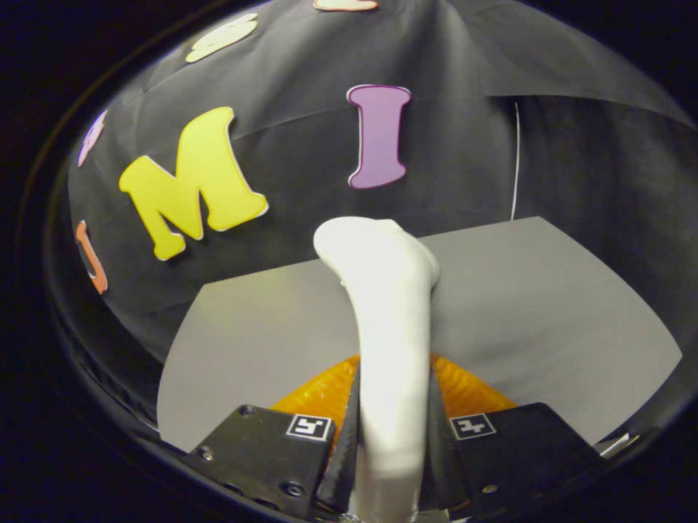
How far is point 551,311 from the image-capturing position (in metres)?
0.12

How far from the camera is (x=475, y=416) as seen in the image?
5.6cm

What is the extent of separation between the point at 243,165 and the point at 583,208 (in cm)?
68.6

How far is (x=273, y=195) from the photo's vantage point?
47.5cm

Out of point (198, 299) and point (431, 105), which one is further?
point (431, 105)

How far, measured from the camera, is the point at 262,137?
389 mm

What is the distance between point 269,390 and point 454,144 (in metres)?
0.56

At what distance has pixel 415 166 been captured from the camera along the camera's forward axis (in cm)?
46.1

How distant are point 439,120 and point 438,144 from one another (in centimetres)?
6.8

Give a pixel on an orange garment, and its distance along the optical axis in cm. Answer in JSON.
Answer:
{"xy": [467, 388], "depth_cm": 8.4}

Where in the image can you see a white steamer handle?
(391, 327)

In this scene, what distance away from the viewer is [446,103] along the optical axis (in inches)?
13.62

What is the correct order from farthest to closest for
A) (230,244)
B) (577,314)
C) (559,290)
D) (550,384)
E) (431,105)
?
(230,244), (431,105), (559,290), (577,314), (550,384)

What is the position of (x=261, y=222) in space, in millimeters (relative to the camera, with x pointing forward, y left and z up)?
(505, 204, 100)

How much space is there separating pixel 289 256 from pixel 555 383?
0.56m

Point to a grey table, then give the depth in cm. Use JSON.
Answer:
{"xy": [543, 312], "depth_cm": 12.2}

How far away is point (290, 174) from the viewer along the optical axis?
455mm

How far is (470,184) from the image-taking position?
0.46m

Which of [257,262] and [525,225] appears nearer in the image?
[525,225]

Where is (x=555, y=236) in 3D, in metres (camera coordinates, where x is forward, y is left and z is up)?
(0.192, -0.237, 0.036)
